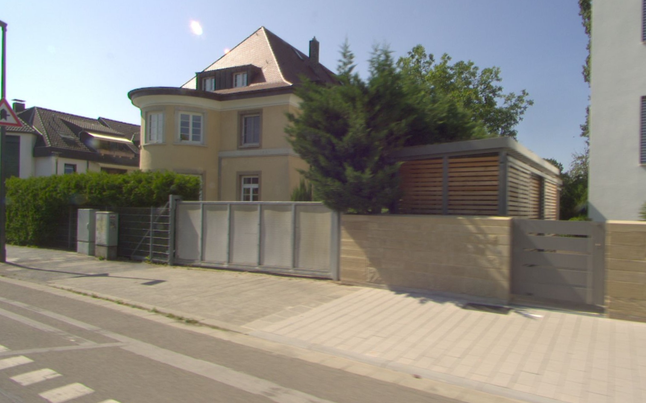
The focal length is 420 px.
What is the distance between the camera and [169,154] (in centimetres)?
2202

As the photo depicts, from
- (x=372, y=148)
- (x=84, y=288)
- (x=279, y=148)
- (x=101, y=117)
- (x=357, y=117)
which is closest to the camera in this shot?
(x=357, y=117)

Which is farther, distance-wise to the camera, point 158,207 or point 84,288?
point 158,207

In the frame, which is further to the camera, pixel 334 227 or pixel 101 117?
pixel 101 117

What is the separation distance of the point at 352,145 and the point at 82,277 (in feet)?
22.2

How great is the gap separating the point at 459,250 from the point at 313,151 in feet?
10.8

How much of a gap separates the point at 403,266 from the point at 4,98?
11.6 metres

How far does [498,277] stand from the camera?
21.3 feet

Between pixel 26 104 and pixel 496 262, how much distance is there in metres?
51.0

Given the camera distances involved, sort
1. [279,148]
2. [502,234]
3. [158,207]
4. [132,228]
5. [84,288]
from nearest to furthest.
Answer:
[502,234]
[84,288]
[158,207]
[132,228]
[279,148]

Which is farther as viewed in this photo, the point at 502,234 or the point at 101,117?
the point at 101,117

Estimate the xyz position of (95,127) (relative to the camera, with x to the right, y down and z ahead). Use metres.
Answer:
(-22.93, -7.24, 44.21)

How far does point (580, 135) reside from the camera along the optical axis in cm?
3315

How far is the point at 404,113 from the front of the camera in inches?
339

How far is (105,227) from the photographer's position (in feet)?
43.2

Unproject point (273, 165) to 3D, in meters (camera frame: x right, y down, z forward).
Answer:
(-2.45, -1.78, 21.52)

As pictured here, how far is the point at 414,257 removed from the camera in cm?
734

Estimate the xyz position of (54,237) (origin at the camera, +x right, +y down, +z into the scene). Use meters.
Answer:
(-9.78, 1.29, 16.07)

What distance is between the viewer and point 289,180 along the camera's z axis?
21.2m

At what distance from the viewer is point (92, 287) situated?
27.9ft

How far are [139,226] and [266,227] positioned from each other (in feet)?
18.5

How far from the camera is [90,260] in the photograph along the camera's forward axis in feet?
41.7

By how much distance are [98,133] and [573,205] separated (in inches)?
1696
